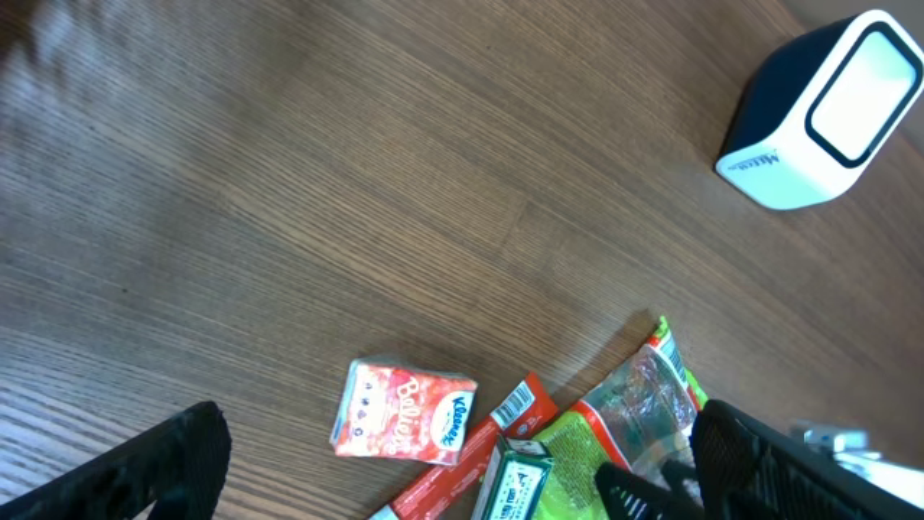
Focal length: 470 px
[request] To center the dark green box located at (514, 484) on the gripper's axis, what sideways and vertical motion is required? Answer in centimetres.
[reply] Right by 3.2 centimetres, down by 17.3 centimetres.
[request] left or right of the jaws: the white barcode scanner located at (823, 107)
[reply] Right.
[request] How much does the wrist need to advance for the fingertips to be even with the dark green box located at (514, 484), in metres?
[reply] 0.123 metres.
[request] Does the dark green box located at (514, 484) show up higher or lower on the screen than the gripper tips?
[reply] Lower.
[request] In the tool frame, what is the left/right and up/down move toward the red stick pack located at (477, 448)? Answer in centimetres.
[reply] Right by 1.0 centimetres, down by 17.2 centimetres.
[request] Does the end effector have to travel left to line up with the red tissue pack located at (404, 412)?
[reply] Yes.
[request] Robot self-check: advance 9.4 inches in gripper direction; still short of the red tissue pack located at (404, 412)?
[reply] No.
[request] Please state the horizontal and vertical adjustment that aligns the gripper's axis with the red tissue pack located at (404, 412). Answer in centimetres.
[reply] Left by 3.1 centimetres, down by 11.7 centimetres.
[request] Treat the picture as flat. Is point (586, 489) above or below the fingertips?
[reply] Below.
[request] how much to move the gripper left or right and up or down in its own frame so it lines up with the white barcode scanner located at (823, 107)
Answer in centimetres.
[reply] Right by 25.3 centimetres, up by 2.6 centimetres.
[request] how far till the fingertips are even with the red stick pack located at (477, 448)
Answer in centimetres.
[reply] 15.0 centimetres.
